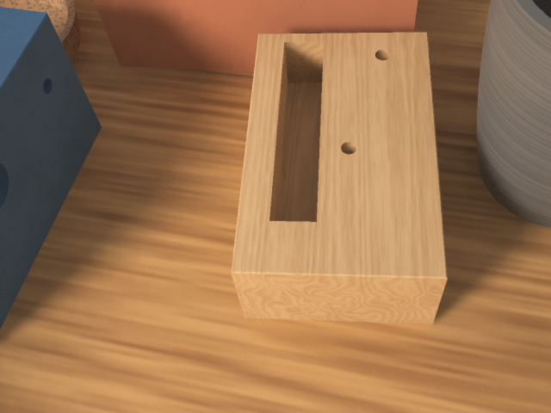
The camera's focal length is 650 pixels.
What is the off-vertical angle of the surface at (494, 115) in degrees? 6
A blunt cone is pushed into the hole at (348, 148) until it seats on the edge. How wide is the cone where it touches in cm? 0.6
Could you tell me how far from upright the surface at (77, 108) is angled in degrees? 0
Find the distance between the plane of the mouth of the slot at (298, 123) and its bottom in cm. 2.6
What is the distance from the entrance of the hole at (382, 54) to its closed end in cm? 0.5
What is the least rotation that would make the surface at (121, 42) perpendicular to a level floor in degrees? 0
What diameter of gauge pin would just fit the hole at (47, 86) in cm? 0.7
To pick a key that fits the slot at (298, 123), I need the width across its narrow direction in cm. 1.8
